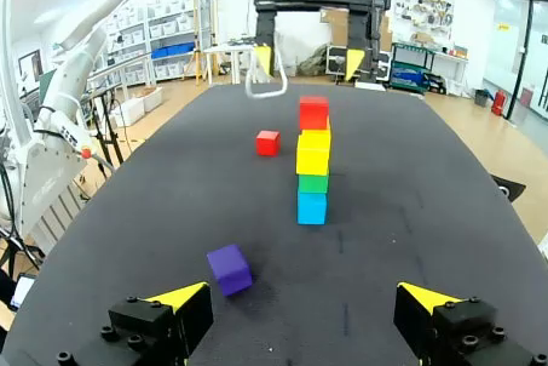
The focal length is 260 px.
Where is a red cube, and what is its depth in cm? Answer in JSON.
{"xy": [313, 108], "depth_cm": 25.7}
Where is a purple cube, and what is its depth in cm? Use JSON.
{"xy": [230, 269], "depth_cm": 19.5}
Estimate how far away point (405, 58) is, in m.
3.36
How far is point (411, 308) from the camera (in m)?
0.09
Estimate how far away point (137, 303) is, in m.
0.06
